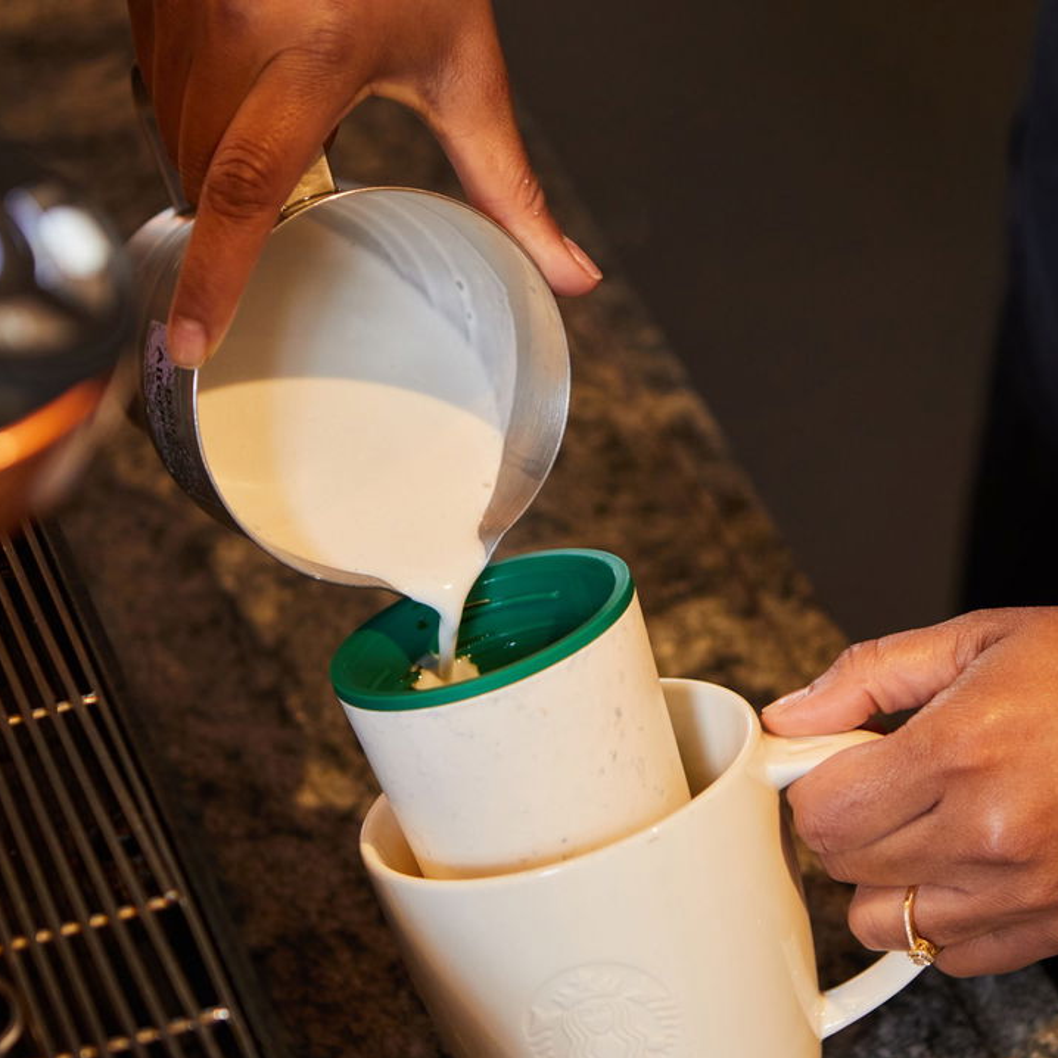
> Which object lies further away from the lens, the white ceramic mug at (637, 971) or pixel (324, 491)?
I'd go with pixel (324, 491).
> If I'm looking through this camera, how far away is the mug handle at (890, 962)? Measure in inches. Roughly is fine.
Estimated at 25 inches.
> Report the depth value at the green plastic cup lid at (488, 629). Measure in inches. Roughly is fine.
I'd say 27 inches.
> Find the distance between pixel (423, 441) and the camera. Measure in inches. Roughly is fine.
About 27 inches.
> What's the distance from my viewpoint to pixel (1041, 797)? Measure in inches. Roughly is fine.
That's 24 inches.
